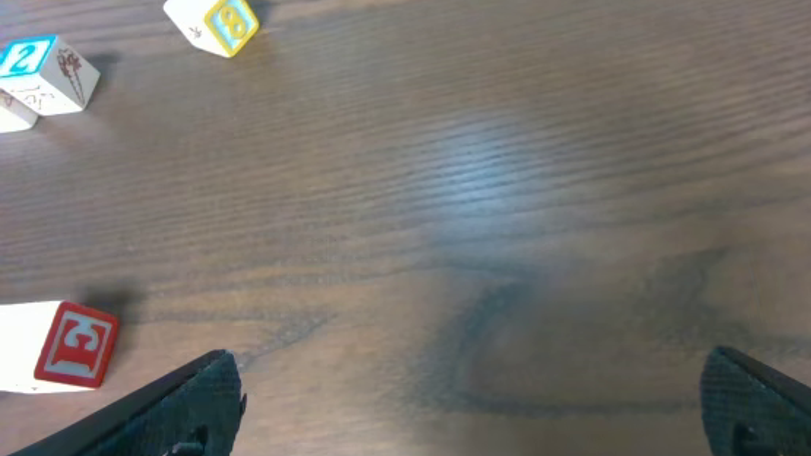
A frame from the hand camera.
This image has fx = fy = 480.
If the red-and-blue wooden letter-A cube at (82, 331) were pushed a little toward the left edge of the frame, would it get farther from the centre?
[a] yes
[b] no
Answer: a
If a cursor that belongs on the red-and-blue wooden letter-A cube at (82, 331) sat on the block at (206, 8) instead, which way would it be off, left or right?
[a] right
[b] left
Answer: a
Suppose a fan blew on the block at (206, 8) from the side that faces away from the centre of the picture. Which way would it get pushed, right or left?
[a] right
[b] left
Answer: a
